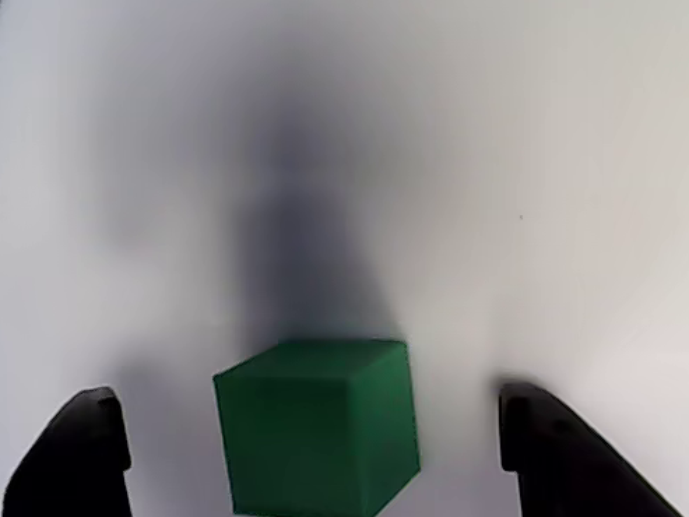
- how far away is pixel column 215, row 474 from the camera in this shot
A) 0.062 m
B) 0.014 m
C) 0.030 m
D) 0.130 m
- D)
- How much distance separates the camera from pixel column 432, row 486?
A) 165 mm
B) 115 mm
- B)
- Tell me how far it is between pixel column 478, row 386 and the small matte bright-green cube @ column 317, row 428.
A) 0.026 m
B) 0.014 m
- A)
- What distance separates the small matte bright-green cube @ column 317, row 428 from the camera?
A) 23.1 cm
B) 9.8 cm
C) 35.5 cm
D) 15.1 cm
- B)
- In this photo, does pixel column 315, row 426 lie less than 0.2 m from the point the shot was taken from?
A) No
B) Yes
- B)
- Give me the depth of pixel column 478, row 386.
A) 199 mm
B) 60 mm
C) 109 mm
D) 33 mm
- C)
